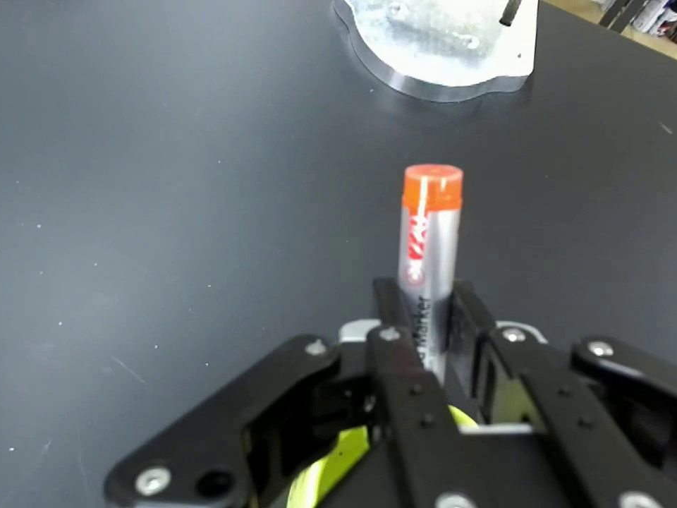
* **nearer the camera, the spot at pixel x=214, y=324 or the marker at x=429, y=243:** marker at x=429, y=243
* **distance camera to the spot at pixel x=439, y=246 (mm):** 155
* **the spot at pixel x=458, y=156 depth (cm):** 42.0
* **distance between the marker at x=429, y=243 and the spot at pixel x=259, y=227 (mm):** 215
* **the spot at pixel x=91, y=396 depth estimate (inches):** 11.2
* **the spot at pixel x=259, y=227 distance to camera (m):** 0.353
